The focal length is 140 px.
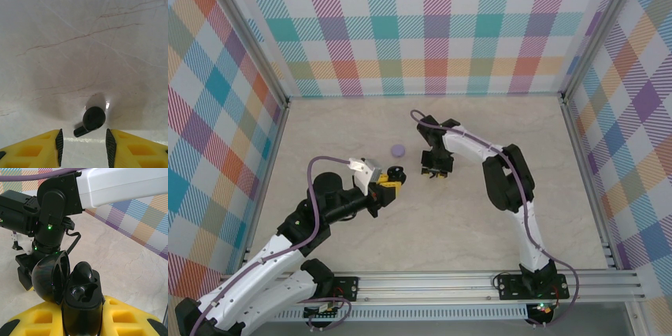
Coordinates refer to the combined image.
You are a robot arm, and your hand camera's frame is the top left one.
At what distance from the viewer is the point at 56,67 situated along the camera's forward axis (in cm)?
8.4

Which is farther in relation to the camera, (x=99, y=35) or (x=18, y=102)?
(x=18, y=102)

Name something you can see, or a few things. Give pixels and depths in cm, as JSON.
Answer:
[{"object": "black stemmed earbud", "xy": [92, 119], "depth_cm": 8.6}]

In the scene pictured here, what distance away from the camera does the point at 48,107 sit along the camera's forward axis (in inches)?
3.91

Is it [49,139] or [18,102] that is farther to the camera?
[18,102]

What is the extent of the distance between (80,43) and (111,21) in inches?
0.76

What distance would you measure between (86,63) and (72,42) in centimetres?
1.4

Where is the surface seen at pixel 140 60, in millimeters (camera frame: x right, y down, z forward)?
(31, -13, 75)

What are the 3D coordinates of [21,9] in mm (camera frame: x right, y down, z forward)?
(-34, -40, 73)

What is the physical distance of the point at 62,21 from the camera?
7.2 cm

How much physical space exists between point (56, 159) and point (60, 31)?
0.070 m

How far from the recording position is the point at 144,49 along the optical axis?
0.072m

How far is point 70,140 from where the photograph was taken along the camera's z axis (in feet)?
0.362

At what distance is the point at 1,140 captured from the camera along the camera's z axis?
0.125 metres

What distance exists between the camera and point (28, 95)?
0.319ft

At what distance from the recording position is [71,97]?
0.092m
